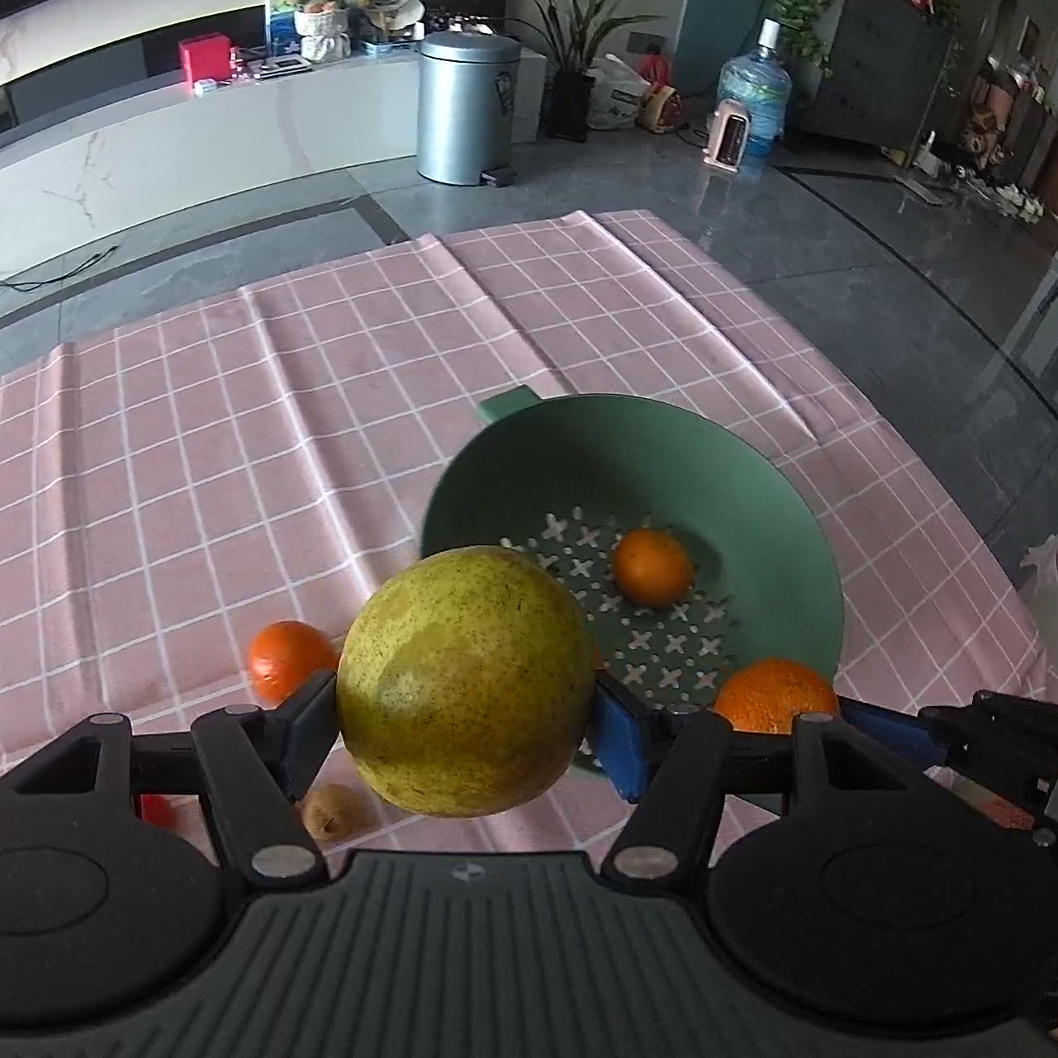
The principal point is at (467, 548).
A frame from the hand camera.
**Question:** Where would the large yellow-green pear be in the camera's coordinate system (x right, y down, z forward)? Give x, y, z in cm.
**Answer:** (0.0, 2.7, 11.4)

